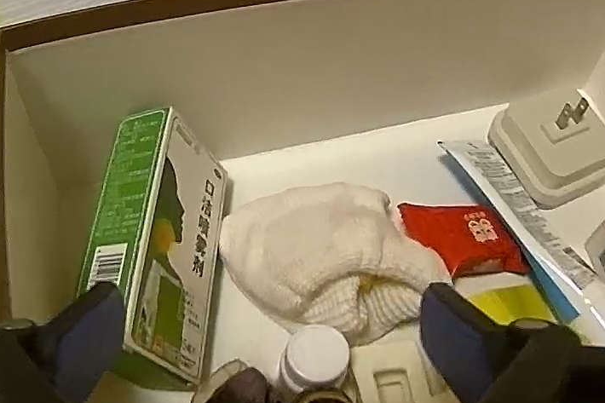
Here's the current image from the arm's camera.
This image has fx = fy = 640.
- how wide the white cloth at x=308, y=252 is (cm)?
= 7.1
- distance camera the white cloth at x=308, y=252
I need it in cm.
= 26.0
